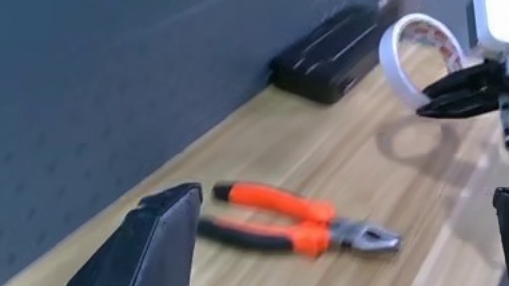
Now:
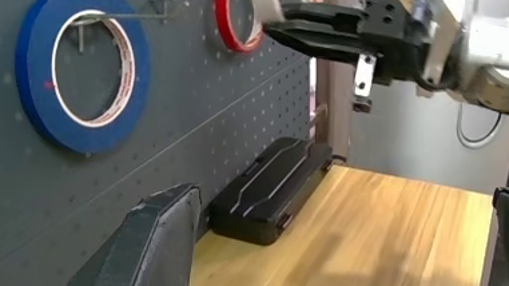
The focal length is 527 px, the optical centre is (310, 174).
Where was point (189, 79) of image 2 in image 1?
out of view
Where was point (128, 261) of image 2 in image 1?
on the gripper
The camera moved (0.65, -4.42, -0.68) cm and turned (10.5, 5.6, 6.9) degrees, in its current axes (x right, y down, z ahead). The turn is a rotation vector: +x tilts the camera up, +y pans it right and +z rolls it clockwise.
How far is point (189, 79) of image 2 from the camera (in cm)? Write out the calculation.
In image 1: out of view, so can't triangulate
Depth ≈ 50.0 cm
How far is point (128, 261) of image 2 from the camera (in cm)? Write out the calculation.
In image 1: it moves with the camera, so can't triangulate
Depth ≈ 9.0 cm
